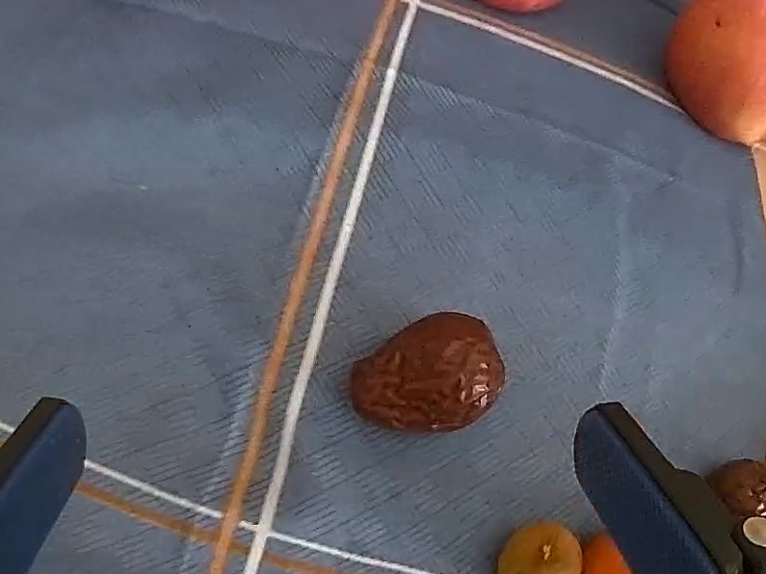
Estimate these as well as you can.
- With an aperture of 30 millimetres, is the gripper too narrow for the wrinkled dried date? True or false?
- True.
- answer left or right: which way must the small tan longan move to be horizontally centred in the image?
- Left.
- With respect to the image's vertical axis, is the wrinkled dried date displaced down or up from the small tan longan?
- Up.
